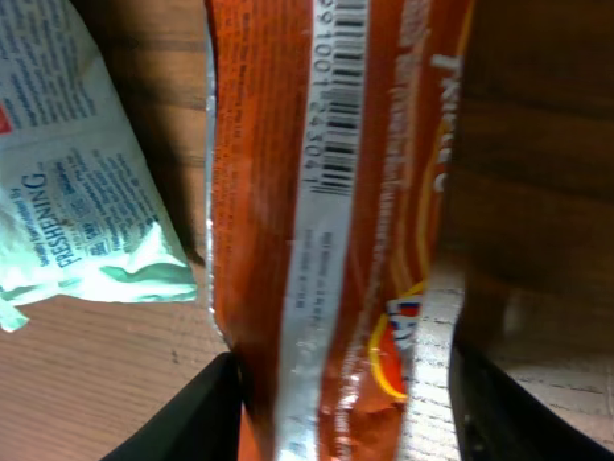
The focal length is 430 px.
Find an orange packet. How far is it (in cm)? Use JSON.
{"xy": [340, 62], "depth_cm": 6.7}
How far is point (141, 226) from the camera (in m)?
0.09
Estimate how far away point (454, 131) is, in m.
0.08
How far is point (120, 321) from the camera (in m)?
0.13
